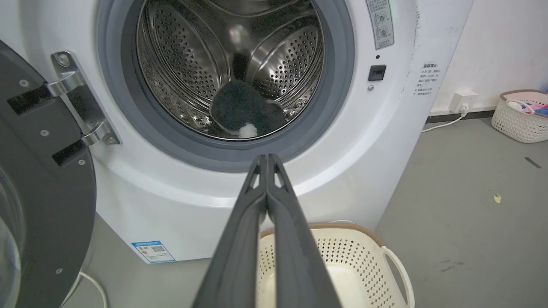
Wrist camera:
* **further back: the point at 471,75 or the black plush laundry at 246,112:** the point at 471,75
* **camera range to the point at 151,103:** 35.3 cm
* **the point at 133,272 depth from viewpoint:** 54.9 cm
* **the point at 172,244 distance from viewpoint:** 48.7 cm
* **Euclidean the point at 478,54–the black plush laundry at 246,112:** 100.5 cm
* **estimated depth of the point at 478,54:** 80.9 cm
